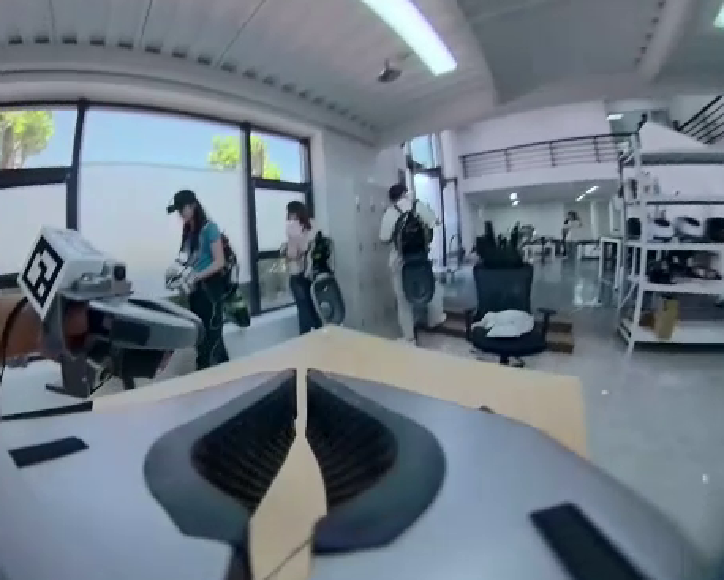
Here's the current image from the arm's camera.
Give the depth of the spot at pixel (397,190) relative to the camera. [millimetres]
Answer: 2298 mm.
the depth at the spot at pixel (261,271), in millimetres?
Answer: 2519 mm.
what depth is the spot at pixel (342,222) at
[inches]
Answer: 106.1 in.
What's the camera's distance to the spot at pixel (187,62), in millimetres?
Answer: 1103 mm.
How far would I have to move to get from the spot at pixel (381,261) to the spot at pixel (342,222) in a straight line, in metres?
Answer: 0.717 m.
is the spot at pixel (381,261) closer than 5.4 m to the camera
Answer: Yes.
